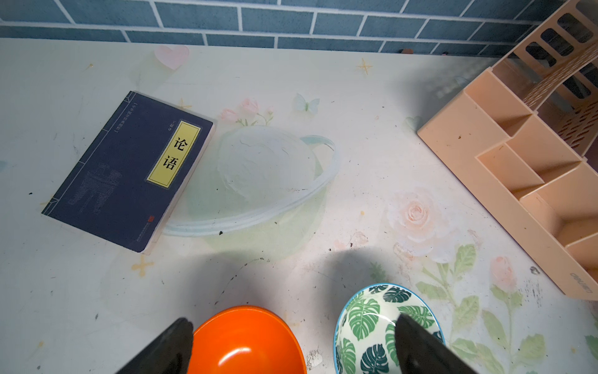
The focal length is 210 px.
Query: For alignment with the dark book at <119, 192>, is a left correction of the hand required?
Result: yes
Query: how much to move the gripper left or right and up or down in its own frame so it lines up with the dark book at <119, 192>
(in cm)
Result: 21.4 left / 2.3 down
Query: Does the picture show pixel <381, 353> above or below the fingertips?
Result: below
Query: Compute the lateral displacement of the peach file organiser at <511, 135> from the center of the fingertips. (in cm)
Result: 27.6 right
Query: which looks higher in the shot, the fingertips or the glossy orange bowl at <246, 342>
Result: the fingertips
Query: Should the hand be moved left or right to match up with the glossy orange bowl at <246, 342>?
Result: left
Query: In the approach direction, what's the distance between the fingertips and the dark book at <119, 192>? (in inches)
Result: 6.7
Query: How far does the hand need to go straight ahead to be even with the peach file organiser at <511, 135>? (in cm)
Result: 20.6
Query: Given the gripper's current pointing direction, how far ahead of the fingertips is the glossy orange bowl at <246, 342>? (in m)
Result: 0.072
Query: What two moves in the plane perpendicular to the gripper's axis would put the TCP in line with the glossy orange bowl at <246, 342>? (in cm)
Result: 5.0 left / 14.1 down
